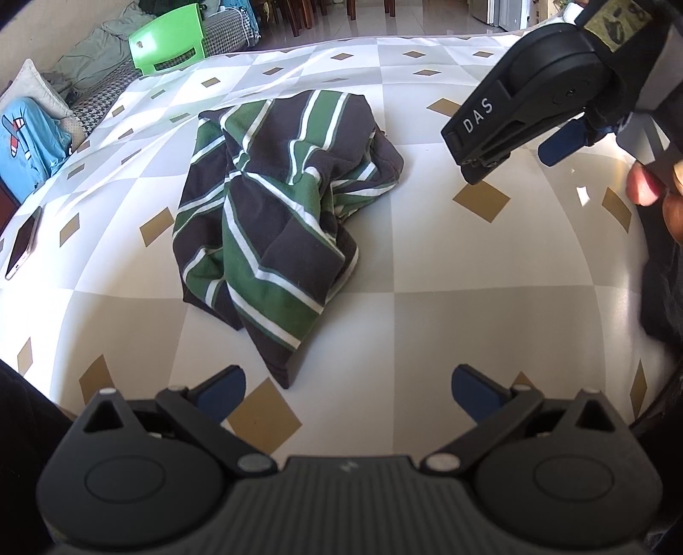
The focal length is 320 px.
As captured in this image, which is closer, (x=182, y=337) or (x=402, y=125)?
(x=182, y=337)

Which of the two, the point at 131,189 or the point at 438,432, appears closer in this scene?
the point at 438,432

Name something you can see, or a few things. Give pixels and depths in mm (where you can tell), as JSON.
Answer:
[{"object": "green plastic chair", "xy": [169, 41]}, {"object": "phone", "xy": [23, 243]}, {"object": "blue garment", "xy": [25, 141]}, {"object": "checked sheet", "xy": [448, 255], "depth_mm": 234}, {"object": "crumpled striped garment", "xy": [273, 213], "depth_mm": 218}]

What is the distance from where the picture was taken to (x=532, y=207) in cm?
24.8

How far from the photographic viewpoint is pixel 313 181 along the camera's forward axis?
0.649 feet

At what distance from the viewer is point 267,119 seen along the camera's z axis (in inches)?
10.28

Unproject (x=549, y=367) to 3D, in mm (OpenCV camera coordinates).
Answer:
(136, 49, 180)

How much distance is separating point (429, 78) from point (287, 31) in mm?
2296

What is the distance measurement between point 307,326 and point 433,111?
1.081ft

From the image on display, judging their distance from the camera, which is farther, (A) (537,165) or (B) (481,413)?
(A) (537,165)

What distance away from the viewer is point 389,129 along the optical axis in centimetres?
33.9

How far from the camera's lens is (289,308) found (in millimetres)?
203

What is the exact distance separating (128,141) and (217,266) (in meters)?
0.530

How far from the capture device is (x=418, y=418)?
180 millimetres

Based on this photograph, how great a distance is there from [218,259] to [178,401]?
17.5cm

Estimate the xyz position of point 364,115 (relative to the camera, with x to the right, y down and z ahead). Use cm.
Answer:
(1.4, -15.9, 25.2)

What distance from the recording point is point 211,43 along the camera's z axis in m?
1.106

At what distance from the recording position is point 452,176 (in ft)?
0.919
